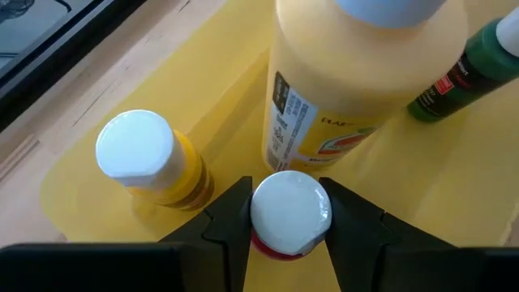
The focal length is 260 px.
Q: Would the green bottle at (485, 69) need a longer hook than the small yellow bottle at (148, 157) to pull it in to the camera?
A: yes
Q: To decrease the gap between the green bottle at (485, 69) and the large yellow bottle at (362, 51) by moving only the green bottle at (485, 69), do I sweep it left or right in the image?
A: left
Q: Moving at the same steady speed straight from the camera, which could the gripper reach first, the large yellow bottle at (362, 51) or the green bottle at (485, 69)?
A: the large yellow bottle
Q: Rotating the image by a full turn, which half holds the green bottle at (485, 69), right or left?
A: right
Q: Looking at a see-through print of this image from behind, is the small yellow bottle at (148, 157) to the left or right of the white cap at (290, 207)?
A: right
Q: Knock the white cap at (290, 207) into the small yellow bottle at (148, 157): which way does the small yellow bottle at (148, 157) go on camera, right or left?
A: left
